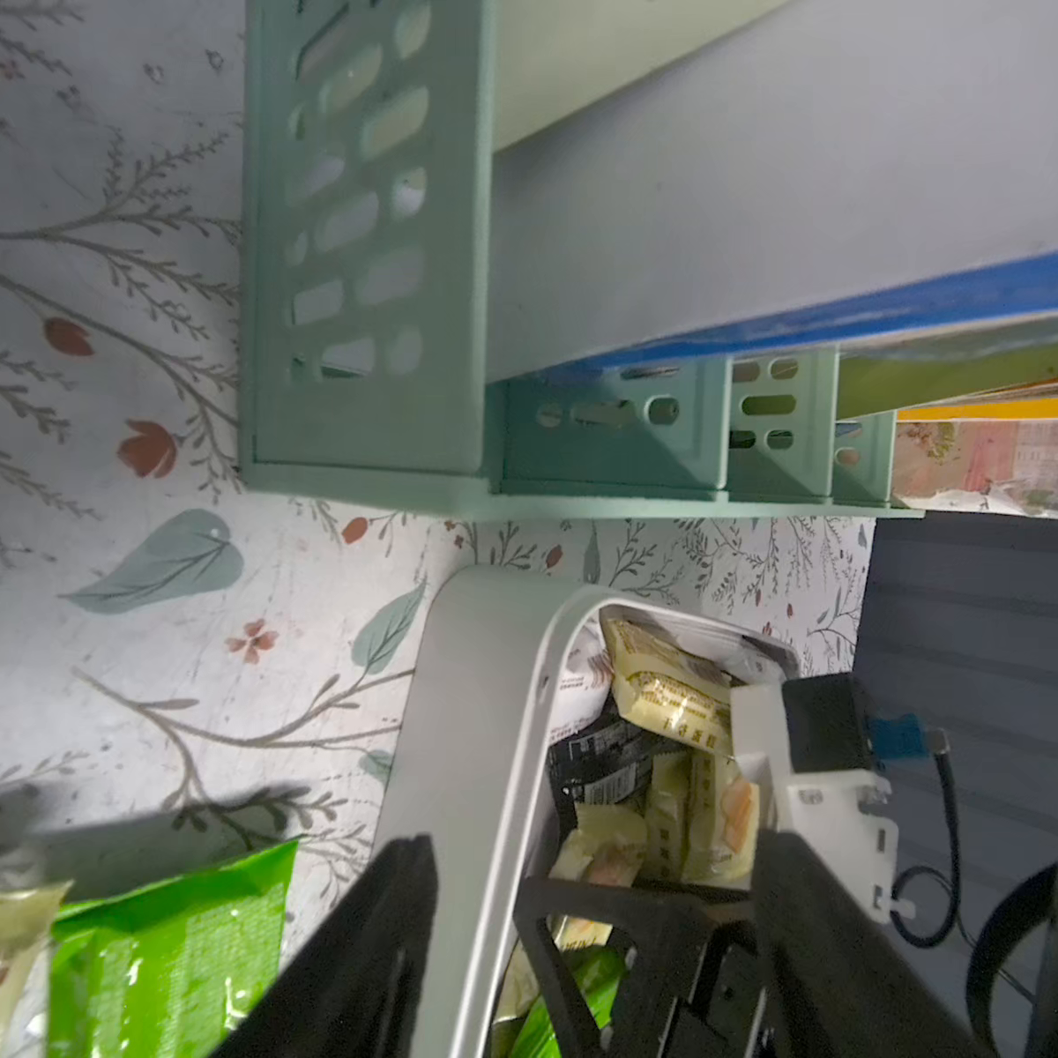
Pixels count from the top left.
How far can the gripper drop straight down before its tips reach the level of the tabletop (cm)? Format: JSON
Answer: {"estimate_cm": 10.3}
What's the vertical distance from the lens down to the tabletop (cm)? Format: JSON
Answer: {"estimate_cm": 16.1}
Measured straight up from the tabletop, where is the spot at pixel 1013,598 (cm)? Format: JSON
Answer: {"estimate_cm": 10.9}
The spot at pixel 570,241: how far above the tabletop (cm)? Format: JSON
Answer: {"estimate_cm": 6.6}
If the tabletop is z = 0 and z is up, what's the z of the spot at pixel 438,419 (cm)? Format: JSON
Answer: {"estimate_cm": 8.0}
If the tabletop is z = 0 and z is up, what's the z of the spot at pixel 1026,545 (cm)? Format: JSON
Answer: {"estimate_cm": 11.4}
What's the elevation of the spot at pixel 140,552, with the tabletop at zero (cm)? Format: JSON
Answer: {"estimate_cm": 0.0}
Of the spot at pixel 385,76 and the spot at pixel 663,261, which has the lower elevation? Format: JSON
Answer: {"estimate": "spot at pixel 385,76"}
